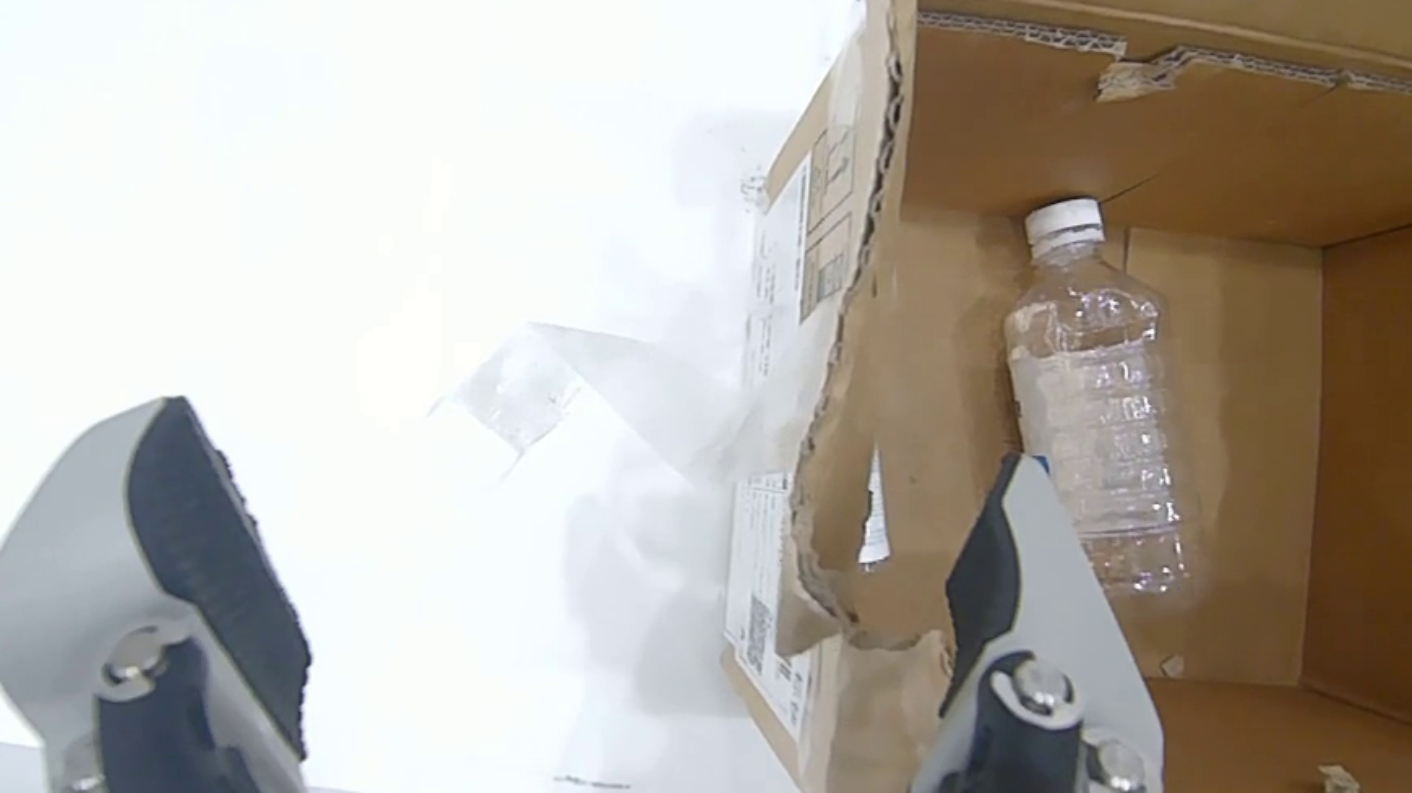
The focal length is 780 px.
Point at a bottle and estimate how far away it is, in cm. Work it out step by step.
Location: (1086, 325)
Endpoints: (1070, 200), (1115, 595)
Span in the image = sqrt((1115 - 1070)**2 + (595 - 200)**2) = 398 px
Actual span ~ 18.0 cm
Depth = focal length * actual span / span in the image = 780 * 18.0 / 398 = 35.3 cm
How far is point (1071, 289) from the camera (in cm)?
33.7
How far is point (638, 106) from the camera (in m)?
0.377
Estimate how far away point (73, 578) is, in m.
0.081
